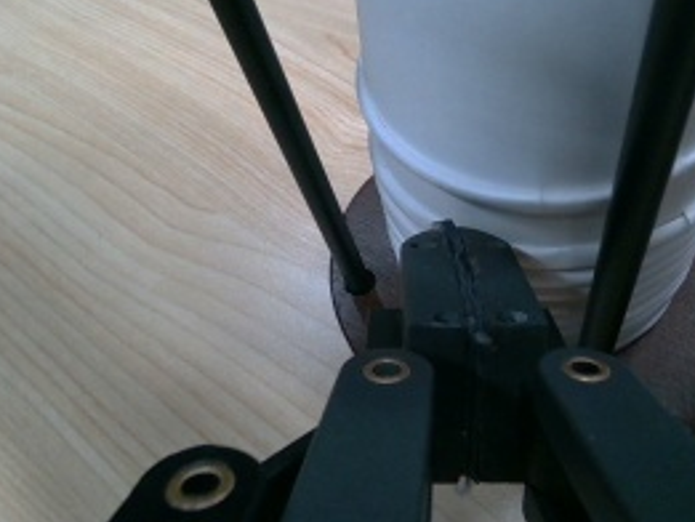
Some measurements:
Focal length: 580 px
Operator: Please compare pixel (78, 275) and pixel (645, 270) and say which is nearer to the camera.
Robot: Pretty sure it's pixel (645, 270).
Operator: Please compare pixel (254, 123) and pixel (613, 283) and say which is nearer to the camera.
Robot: Pretty sure it's pixel (613, 283).
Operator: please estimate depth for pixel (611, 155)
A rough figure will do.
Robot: Close to 3 in.
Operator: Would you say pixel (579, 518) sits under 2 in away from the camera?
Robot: No
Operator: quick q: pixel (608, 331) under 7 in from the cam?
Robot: Yes
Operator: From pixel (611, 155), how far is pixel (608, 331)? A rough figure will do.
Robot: 1 in
